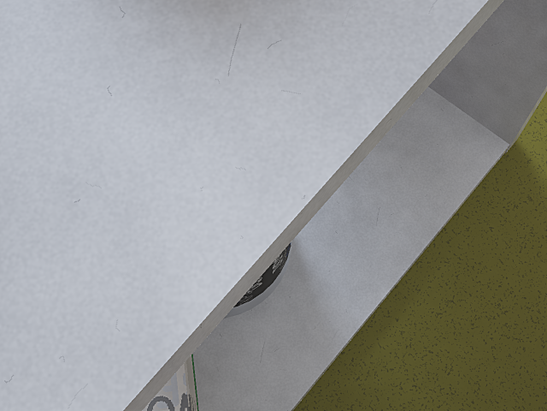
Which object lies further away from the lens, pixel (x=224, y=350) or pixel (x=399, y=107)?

pixel (x=224, y=350)

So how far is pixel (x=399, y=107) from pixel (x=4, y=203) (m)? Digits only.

0.062

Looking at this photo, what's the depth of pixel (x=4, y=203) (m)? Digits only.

0.123

